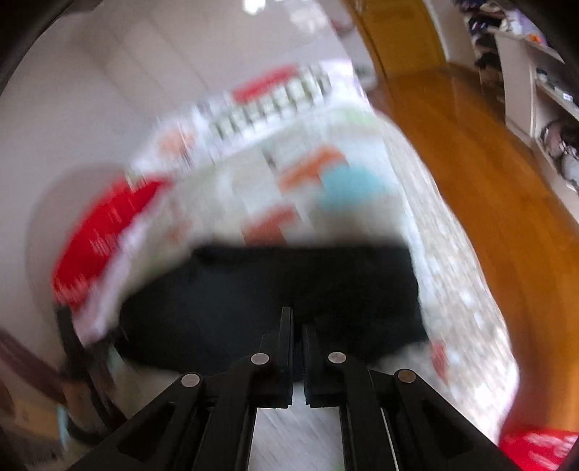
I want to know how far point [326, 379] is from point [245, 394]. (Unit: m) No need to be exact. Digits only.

0.03

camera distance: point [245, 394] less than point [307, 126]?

Yes.

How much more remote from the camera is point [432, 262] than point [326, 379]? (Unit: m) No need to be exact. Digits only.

0.12

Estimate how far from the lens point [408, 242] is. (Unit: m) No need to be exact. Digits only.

0.22

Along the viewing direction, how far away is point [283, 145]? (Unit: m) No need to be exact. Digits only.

0.45

